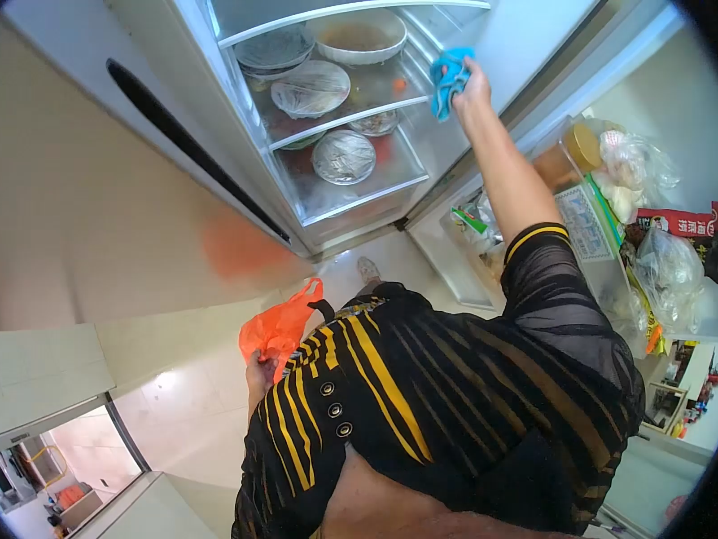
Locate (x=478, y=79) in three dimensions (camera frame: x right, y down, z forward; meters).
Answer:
(0.192, -0.291, 0.323)

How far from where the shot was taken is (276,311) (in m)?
0.824

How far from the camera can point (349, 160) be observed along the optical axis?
782mm

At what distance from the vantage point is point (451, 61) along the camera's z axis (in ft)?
1.154

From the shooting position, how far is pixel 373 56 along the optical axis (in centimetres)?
46.6

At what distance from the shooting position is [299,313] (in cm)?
82.7

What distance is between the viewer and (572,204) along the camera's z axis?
29.5 cm

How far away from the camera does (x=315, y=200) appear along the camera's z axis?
86.9cm

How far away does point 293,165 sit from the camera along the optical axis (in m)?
0.881

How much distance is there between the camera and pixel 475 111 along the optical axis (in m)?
0.334

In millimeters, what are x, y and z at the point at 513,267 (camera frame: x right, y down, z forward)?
(191, -2, 300)
